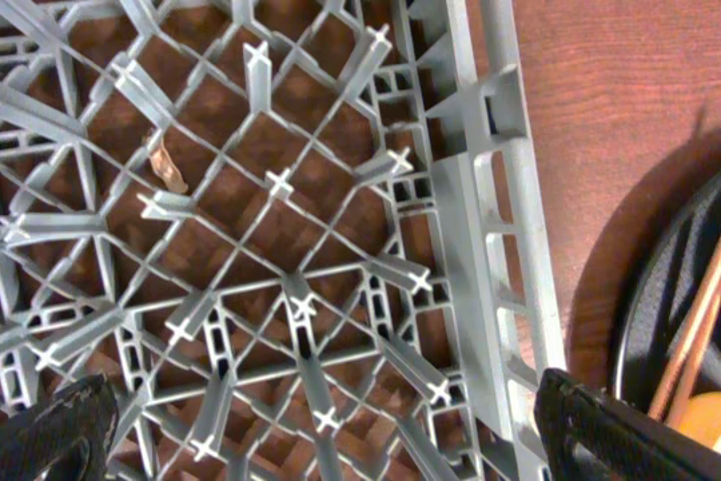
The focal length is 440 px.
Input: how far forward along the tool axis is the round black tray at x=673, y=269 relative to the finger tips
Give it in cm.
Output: Looks like 19.7 centimeters.
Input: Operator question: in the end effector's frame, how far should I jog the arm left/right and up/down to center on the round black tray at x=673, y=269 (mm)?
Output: It's 246 millimeters right and 80 millimeters down.
